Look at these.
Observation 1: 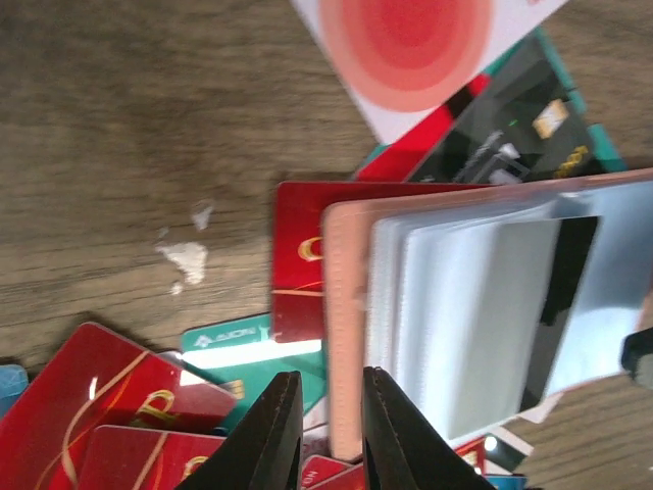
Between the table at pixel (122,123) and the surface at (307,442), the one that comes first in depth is the table at pixel (122,123).
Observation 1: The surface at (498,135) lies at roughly 13 cm from the camera.
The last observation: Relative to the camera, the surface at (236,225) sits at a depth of 12 cm.
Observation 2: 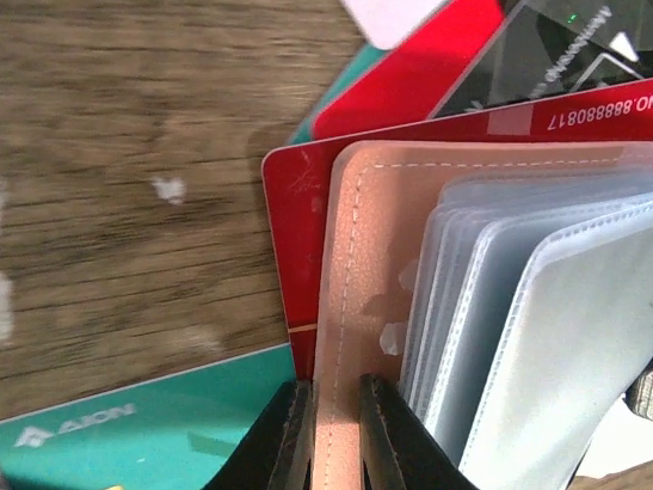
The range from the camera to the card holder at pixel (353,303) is 8 cm.
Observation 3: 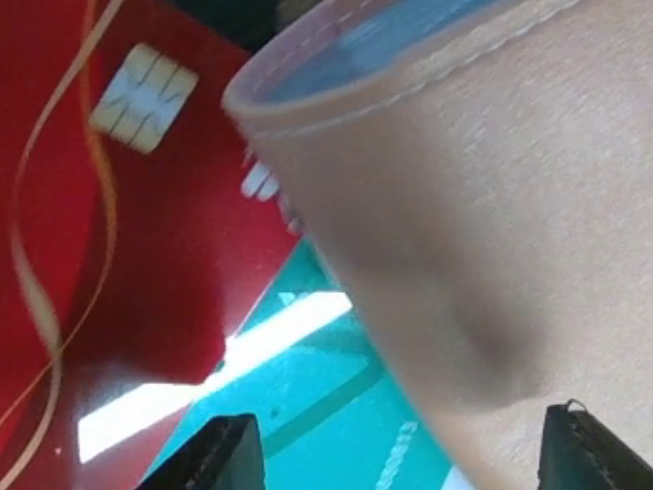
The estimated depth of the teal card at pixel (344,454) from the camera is 12 cm.
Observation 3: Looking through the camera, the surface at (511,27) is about 7 cm away.
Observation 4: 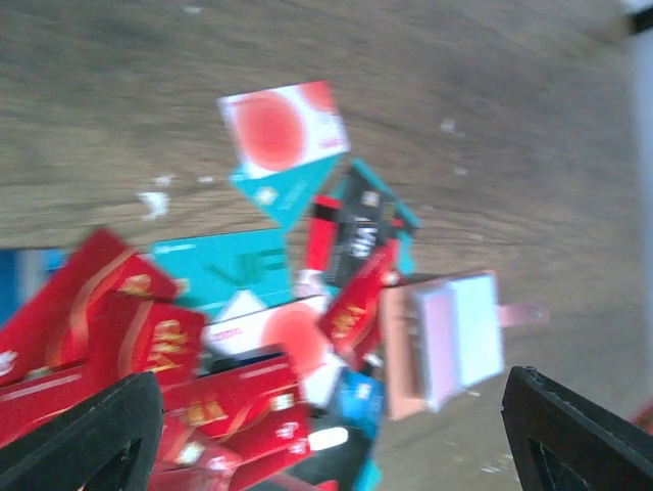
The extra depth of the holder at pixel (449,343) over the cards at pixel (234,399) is 11 cm.
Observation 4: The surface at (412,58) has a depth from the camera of 36 cm.
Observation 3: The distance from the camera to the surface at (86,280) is 10 cm.
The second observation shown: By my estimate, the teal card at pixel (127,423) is 8 cm from the camera.
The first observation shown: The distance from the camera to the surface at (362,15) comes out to 11 cm.
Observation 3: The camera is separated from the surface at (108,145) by 9 cm.
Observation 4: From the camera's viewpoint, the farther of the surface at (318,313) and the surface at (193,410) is the surface at (318,313).
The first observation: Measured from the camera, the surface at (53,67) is 9 cm away.
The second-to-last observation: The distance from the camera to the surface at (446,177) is 8 cm.
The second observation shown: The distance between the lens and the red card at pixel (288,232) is 8 cm.
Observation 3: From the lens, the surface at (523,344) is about 10 cm away.
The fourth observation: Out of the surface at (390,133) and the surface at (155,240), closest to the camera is the surface at (155,240).
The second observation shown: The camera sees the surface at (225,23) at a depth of 6 cm.
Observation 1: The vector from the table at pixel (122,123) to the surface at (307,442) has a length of 13 cm.
